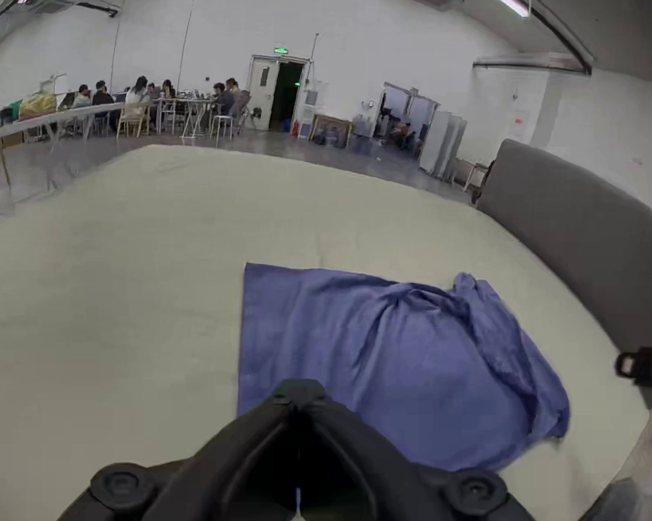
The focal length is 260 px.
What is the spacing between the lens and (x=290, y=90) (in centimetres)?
597.8

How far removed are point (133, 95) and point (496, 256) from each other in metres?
5.606

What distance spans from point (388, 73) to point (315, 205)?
23.667 ft

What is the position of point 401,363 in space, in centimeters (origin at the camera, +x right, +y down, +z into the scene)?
(10.3, 13.6, 31.8)

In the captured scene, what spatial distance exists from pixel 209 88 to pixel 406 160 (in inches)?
238.05

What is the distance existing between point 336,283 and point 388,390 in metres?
0.192

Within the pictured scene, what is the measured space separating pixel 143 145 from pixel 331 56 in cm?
513.2

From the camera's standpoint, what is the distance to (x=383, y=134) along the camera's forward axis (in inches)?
278.03

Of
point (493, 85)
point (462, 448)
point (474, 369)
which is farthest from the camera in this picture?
point (493, 85)

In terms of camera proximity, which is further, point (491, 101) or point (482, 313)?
point (491, 101)

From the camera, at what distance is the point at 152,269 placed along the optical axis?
0.349m

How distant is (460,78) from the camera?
18.724 ft

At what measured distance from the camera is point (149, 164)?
805 millimetres

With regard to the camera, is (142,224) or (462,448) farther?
(142,224)

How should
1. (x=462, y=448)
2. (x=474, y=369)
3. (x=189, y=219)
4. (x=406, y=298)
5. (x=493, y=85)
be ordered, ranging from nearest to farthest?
(x=462, y=448) < (x=474, y=369) < (x=406, y=298) < (x=189, y=219) < (x=493, y=85)

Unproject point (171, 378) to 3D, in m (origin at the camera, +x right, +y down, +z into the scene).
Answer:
(-0.164, 0.127, 0.223)

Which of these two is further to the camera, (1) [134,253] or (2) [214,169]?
(2) [214,169]

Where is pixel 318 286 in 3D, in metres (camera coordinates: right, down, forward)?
(-0.011, 0.040, 0.402)

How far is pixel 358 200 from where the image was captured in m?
0.881

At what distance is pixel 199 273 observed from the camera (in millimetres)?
375

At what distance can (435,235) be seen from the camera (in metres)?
0.788

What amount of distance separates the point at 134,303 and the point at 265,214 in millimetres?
383

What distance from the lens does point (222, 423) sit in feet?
0.666
